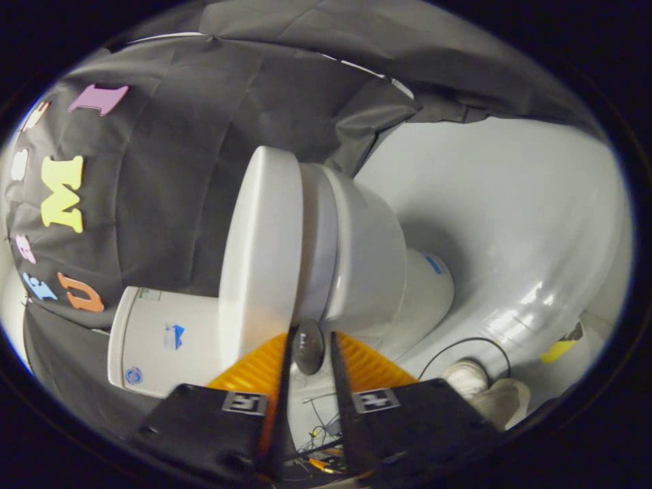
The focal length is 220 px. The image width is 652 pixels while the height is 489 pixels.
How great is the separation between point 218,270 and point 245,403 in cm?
118.9

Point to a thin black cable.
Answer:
(481, 339)

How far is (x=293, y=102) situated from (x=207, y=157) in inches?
16.92

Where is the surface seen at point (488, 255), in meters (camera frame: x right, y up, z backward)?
(0.379, -0.026, -0.401)

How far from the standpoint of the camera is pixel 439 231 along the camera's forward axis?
0.532m

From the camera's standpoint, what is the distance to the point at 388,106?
2.354 ft

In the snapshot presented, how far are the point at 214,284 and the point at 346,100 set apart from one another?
4.252 ft

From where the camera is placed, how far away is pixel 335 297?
159mm

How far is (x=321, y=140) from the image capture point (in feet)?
2.782

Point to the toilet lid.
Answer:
[261,251]

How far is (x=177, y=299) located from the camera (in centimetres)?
50.2

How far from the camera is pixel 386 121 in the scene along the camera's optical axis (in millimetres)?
757

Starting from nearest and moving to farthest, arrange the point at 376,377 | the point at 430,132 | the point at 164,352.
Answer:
1. the point at 376,377
2. the point at 164,352
3. the point at 430,132

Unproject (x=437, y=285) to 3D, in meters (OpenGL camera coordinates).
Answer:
(0.234, -0.096, -0.406)

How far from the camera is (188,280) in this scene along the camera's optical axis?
1.038 metres

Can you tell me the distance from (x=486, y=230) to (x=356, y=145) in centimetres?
69.8

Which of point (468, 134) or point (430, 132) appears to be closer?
point (468, 134)

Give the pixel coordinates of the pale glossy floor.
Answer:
(515, 224)

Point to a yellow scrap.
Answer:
(557,350)

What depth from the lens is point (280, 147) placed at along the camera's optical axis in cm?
80.4

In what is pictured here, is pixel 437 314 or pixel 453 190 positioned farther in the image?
pixel 453 190

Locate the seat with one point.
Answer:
(315, 238)

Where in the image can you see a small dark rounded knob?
[308, 346]
